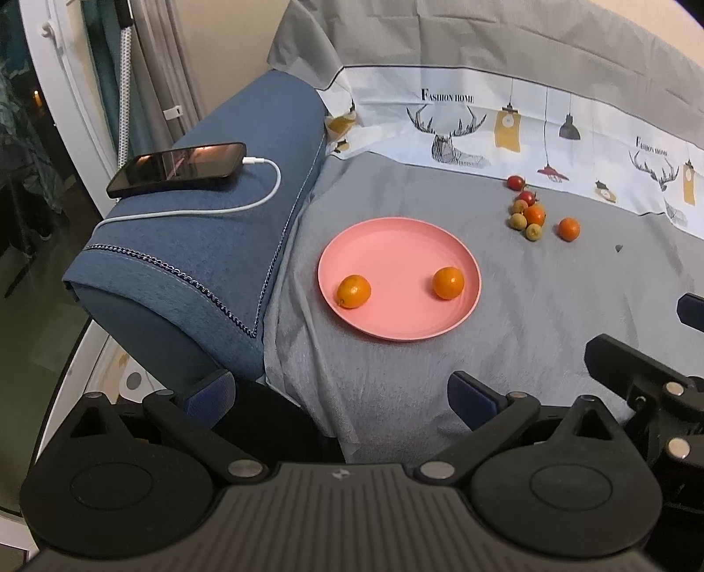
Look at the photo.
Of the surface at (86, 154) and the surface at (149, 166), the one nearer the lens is the surface at (149, 166).
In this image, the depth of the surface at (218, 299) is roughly 269 mm.
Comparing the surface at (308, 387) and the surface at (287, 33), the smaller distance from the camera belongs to the surface at (308, 387).
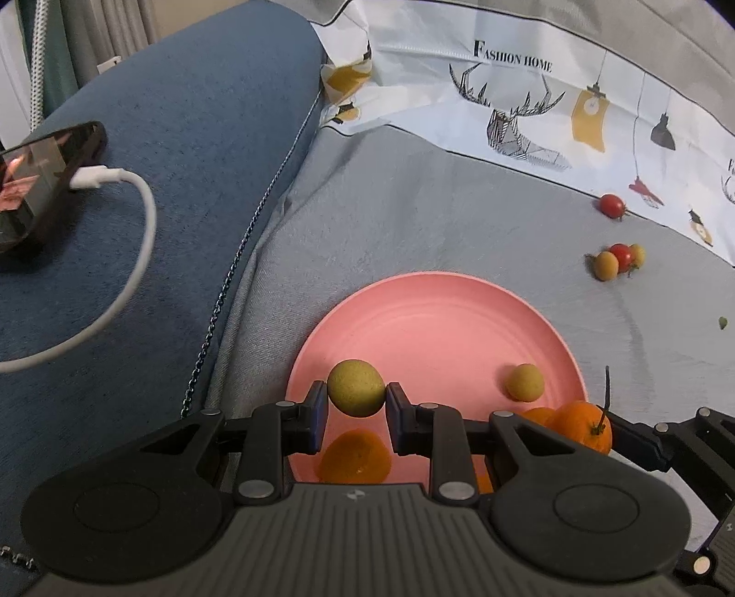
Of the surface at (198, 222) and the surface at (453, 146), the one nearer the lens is the surface at (198, 222).
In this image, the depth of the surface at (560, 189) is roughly 347 mm.
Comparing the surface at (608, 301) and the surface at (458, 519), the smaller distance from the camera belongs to the surface at (458, 519).
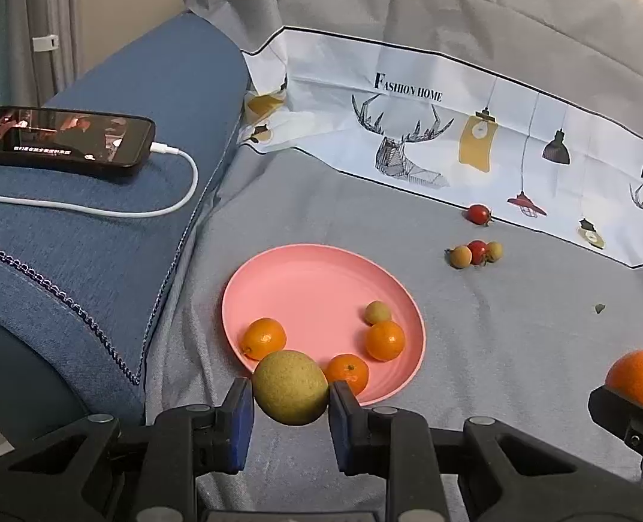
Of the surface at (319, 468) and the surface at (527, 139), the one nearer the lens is the surface at (319, 468).
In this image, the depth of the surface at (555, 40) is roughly 671 mm.
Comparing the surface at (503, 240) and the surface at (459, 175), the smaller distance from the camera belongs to the surface at (503, 240).
